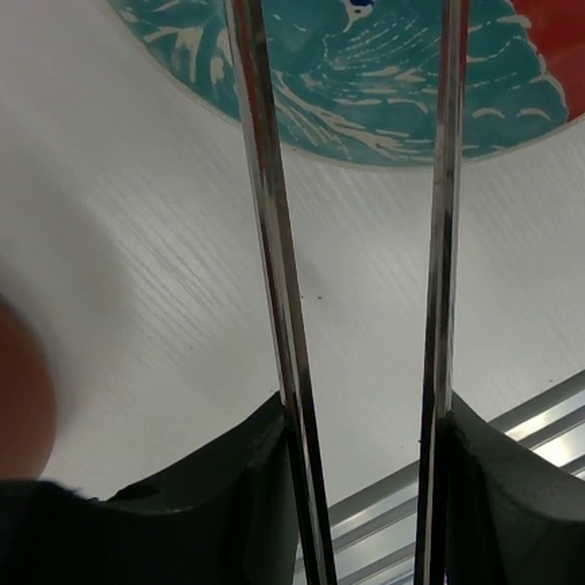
tool tip to the plate at (353, 61): 11 cm.
